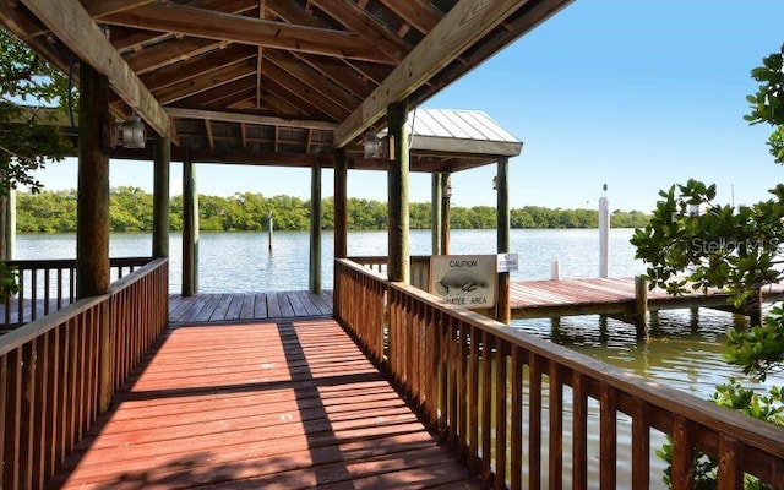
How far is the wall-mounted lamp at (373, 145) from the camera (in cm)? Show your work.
Endpoints: (373, 132), (373, 159)
True size ~ 27.6 cm
Apparent size = 159 - 132 = 27 px
Focal length ~ 430 px
Distance = focal length * true size / apparent size = 430 * 27.6 / 27 = 439.6 cm
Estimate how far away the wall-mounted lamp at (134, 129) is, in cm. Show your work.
Endpoints: (133, 114), (133, 148)
True size ~ 32.4 cm
Apparent size = 148 - 114 = 34 px
Distance = focal length * true size / apparent size = 430 * 32.4 / 34 = 409.8 cm
